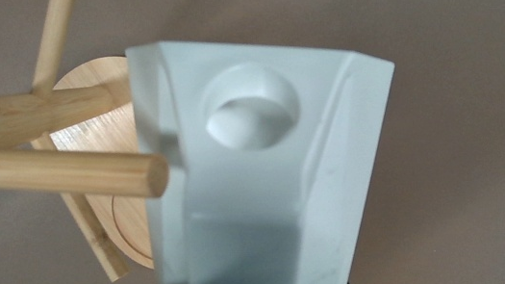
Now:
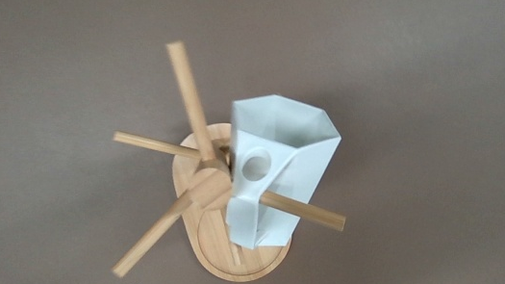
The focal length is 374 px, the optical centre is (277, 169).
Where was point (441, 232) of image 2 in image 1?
[450, 138]
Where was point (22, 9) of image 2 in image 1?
out of view
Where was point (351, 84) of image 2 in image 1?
out of view
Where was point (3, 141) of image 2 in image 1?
out of view
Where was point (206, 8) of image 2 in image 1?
out of view
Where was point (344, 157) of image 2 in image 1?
hidden
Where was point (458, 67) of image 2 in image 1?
out of view
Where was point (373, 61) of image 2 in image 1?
out of view
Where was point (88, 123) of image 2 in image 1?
out of view
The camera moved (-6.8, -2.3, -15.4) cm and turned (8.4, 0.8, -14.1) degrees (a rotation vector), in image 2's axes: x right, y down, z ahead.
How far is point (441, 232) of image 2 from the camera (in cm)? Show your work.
Match in image 1: (450, 138)
Lens distortion: small
With the camera's turn undone = (450, 138) rotated by (-8.4, -0.8, 14.1) degrees = (441, 235)
Shift in y = 235 - 232 = 3 px, too small to triangulate
Depth by eye ≈ 55.9 cm
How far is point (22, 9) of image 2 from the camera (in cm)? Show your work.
Match in image 1: out of view, so can't triangulate
Depth by eye ≈ 43.8 cm
